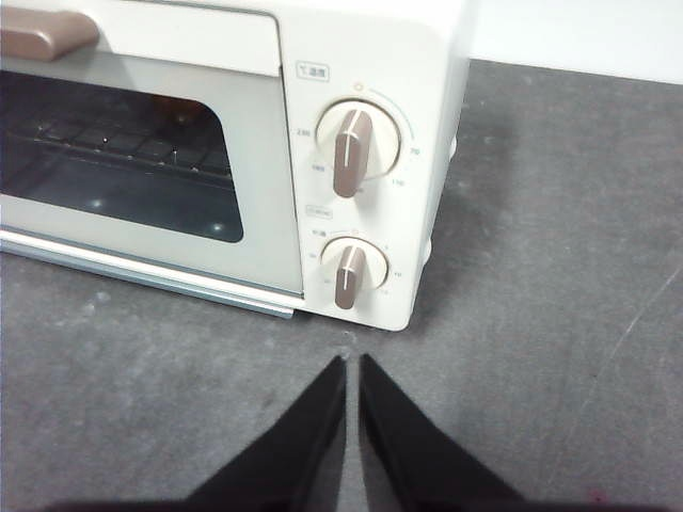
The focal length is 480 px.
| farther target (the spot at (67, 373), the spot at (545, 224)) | spot at (545, 224) |
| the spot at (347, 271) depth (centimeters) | 23.4 |
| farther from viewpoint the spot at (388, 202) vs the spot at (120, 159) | spot at (120, 159) |
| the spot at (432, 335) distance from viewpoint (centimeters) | 31.8 |
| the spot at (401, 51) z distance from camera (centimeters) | 17.2 |
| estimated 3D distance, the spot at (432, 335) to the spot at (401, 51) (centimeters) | 19.6 |
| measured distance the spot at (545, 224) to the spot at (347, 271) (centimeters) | 23.4 |
